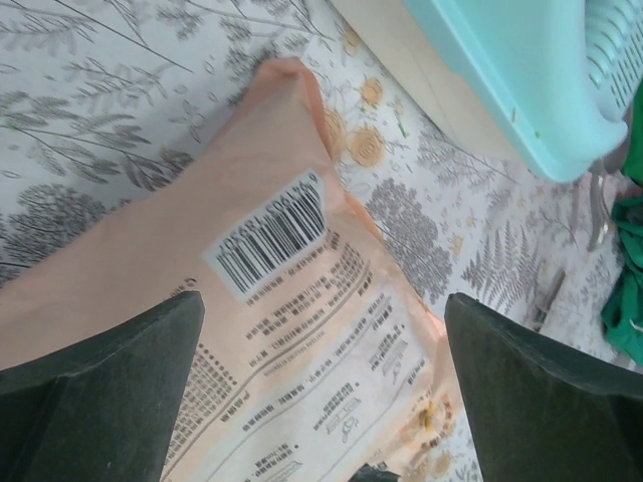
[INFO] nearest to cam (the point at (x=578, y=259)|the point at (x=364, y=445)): the point at (x=364, y=445)
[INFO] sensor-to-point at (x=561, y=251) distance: 52.6cm
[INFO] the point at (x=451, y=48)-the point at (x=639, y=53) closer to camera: the point at (x=451, y=48)
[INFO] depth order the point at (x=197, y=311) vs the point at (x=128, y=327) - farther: the point at (x=197, y=311)
